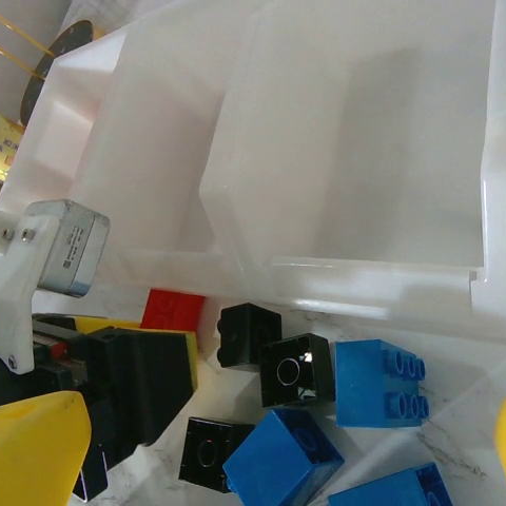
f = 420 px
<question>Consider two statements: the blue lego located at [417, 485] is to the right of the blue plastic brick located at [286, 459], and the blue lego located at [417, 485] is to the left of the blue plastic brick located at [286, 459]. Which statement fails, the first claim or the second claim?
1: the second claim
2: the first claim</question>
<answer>1: the second claim</answer>
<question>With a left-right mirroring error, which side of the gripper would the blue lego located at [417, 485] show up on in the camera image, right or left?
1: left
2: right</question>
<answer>1: left</answer>
